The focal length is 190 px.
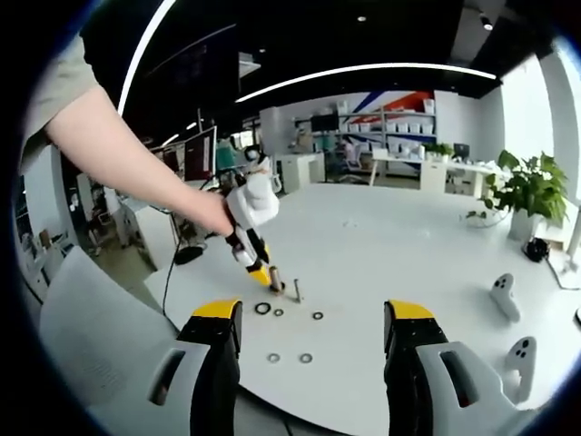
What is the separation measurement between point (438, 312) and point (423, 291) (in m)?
0.067

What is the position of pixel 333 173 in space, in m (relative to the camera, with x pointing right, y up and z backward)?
(0.643, 1.035, -4.395)

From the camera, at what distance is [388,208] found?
0.796 m

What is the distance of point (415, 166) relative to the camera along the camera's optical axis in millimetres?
4491

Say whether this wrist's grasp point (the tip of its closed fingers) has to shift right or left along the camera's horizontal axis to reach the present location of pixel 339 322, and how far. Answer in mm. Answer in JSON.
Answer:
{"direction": "right", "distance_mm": 50}

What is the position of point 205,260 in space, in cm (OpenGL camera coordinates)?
(-31.7, -13.2, -53.8)

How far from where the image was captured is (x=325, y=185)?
1.269 m

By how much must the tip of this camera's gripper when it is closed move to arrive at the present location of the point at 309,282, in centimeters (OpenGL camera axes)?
(-0.5, -9.2, -29.3)

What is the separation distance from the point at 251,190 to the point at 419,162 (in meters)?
3.014

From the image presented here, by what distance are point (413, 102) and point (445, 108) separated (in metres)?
0.948

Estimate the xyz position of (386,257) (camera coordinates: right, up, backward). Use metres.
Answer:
(0.214, -0.105, -0.477)

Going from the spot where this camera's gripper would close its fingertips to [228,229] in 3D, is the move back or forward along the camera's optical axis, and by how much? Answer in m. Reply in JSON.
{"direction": "forward", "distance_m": 0.167}

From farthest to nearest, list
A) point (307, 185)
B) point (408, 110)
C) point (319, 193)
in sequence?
point (408, 110) → point (307, 185) → point (319, 193)

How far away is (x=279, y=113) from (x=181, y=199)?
632.6 centimetres

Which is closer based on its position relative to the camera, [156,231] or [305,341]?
[305,341]

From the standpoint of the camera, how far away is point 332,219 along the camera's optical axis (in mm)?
743

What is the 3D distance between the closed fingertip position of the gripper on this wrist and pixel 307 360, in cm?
20.2

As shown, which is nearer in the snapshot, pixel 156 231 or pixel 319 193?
pixel 319 193

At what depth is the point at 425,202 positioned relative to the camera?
83.1 cm

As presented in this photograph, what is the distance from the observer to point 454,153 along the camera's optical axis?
8.714 ft

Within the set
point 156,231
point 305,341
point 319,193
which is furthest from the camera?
point 156,231

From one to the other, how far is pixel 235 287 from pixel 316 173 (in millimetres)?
3887

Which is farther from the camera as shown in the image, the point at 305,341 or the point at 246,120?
the point at 246,120

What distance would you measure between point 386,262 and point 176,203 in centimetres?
47.6

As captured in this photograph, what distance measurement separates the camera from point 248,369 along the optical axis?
22.4 centimetres

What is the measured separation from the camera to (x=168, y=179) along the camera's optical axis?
0.723ft

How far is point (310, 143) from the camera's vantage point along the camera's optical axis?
4.410m
